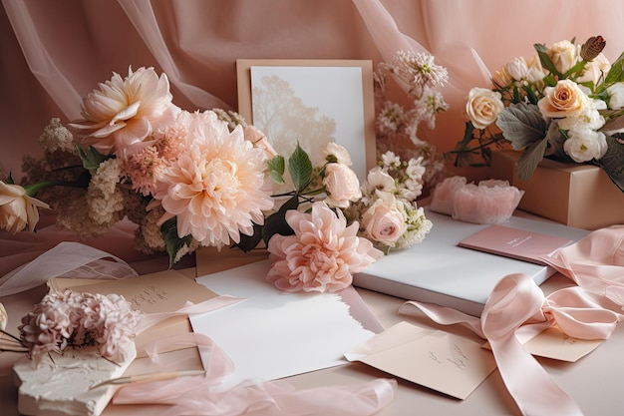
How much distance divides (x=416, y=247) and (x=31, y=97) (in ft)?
2.36

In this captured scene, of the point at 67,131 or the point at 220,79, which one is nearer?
the point at 67,131

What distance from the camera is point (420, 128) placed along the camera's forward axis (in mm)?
1302

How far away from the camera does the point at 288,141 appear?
1.15 meters

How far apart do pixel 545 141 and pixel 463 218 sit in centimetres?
19

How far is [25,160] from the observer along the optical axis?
0.92 meters

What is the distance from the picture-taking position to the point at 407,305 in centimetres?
86

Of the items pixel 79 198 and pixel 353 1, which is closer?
pixel 79 198

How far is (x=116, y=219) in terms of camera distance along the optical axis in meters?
0.91

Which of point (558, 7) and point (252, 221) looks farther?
point (558, 7)

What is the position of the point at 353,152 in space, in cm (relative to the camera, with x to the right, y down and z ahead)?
(7, -10, 119)

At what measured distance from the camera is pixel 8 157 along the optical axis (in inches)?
46.1

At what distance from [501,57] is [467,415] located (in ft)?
2.77

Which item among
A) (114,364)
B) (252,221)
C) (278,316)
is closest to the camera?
(114,364)

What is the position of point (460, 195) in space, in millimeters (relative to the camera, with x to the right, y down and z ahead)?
(249, -22, 1115)

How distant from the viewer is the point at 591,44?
1096 mm

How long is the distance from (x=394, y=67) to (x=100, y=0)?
0.52 m

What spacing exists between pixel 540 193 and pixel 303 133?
1.39 feet

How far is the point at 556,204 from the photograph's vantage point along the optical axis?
112 centimetres

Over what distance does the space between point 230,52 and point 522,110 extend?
1.69ft

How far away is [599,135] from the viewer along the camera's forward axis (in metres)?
1.09

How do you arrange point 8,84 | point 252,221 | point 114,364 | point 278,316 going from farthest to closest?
point 8,84, point 252,221, point 278,316, point 114,364

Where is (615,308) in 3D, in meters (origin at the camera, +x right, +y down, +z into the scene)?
(0.38, 0.13, 0.83)
